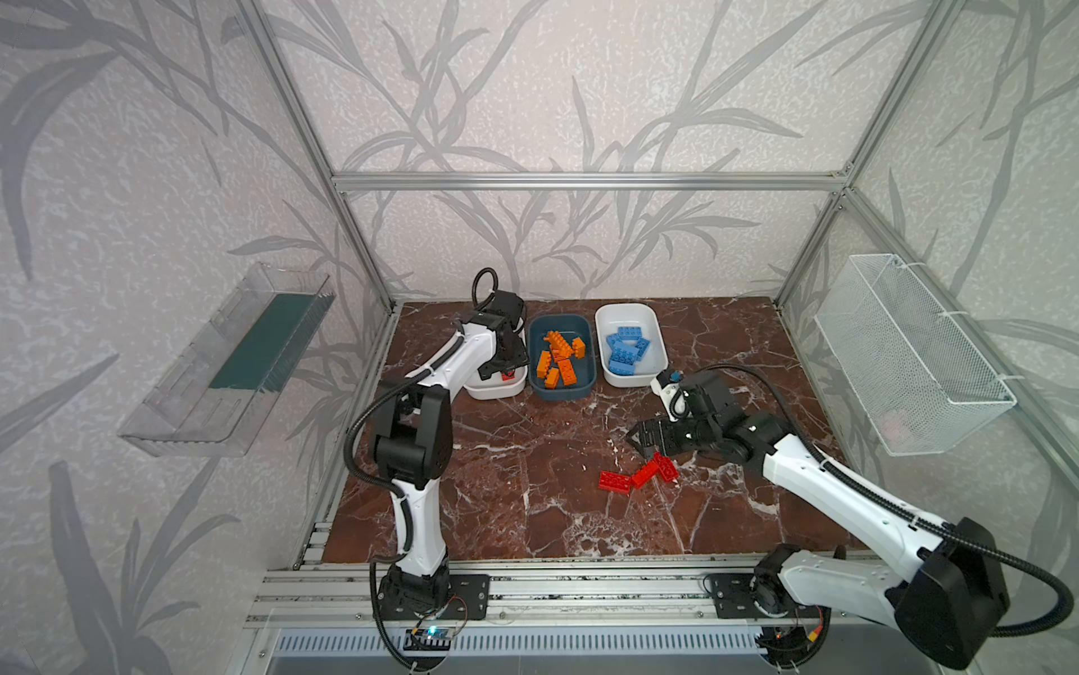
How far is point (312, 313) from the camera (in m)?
0.723
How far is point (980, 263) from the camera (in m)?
0.683
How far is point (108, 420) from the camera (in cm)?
51.9
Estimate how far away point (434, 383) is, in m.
0.550
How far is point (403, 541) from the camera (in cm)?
60.8
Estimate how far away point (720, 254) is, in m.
1.156
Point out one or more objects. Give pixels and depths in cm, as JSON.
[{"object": "red lego brick tilted", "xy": [641, 478], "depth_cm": 87.4}, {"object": "blue lego brick held", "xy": [625, 333], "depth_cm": 113.1}, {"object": "orange lego brick", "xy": [568, 373], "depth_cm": 104.4}, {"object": "blue lego brick", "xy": [613, 340], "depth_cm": 110.9}, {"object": "blue lego brick", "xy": [642, 344], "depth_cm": 109.1}, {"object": "small orange lego brick", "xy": [577, 347], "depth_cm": 107.0}]
